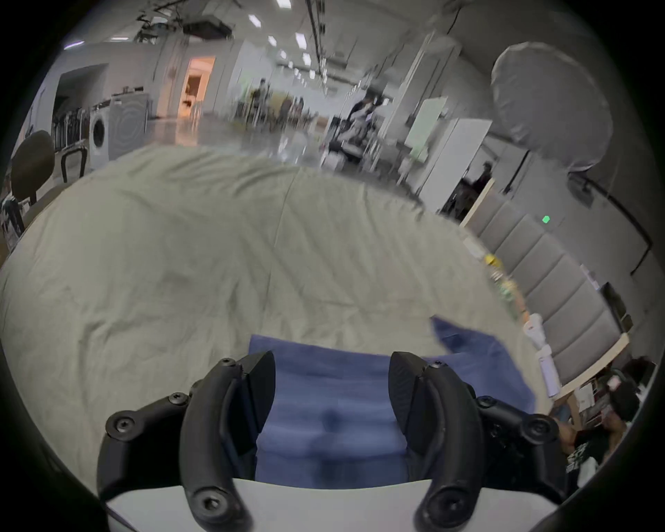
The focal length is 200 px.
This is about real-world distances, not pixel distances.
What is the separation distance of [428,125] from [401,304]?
393.4 cm

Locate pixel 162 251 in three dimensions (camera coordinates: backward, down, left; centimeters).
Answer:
(-23.9, -2.5, 27.4)

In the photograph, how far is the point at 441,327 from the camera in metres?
0.334

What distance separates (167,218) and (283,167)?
18.10 inches

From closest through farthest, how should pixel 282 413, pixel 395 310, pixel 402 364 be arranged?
pixel 402 364 → pixel 282 413 → pixel 395 310

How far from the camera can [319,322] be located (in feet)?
0.865

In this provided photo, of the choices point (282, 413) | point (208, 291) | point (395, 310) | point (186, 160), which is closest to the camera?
point (282, 413)

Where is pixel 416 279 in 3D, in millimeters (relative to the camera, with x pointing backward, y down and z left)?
(-418, 29, -188)

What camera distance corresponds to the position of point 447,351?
0.299 m

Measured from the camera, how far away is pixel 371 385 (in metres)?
0.220

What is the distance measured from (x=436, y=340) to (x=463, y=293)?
0.760 feet

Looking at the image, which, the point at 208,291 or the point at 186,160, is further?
the point at 186,160

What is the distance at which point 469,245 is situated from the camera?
740mm

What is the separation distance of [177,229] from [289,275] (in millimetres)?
229

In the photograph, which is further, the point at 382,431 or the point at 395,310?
the point at 395,310

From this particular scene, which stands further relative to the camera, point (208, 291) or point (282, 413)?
point (208, 291)

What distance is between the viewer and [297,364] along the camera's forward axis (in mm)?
212

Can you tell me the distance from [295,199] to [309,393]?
1.443 ft

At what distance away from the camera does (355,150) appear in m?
3.096

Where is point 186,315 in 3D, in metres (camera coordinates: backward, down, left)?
(-0.197, 0.060, 0.182)

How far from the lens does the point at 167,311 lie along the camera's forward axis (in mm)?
188

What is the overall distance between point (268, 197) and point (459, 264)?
1.987 ft

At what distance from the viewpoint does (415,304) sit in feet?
1.174
